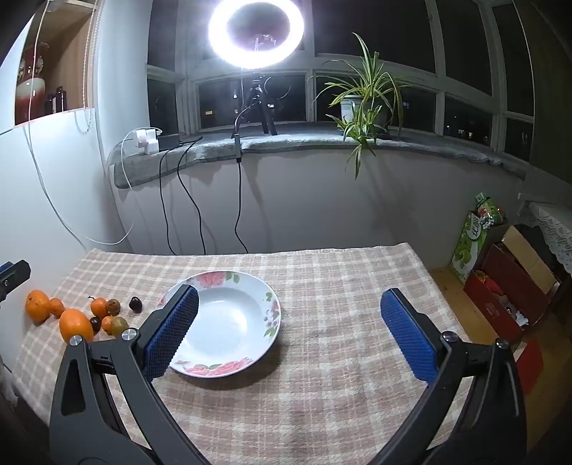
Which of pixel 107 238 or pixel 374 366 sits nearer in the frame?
pixel 374 366

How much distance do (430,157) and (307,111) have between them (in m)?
0.84

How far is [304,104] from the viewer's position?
3.712ft

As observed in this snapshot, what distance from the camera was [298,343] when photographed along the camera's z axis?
24.9cm

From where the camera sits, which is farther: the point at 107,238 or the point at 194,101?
the point at 194,101

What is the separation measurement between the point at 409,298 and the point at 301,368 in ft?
0.65

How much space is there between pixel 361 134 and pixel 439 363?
0.41 m

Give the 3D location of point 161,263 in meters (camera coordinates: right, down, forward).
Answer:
(-0.260, 0.077, 0.392)

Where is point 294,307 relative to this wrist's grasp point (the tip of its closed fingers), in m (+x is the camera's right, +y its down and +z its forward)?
(0.007, 0.082, 0.174)

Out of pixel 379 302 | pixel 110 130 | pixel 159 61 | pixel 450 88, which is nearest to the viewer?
pixel 379 302

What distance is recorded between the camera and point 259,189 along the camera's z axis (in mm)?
548

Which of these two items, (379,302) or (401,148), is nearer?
(379,302)

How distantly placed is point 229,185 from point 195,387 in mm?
461

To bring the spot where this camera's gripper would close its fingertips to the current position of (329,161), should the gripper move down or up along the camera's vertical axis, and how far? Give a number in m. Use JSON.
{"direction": "up", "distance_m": 0.194}

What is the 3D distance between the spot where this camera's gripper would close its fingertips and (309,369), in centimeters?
15.5

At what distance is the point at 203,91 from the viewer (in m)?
1.06

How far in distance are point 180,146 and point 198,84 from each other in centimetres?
81.9

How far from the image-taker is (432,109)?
3.590ft

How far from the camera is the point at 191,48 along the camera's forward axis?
87.3 cm

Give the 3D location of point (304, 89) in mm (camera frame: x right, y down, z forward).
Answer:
(91, -782, 1084)

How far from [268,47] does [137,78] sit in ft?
1.75

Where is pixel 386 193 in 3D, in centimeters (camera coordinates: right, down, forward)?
(26.8, -9.0, 55.5)

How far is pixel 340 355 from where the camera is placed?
0.746ft

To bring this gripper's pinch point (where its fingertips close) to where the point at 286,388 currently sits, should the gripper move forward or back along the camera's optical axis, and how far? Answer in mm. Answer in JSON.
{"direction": "forward", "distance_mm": 62}

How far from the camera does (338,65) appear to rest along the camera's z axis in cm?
96.8

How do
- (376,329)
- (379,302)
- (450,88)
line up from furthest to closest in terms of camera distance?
(450,88)
(379,302)
(376,329)

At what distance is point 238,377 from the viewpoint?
0.667ft
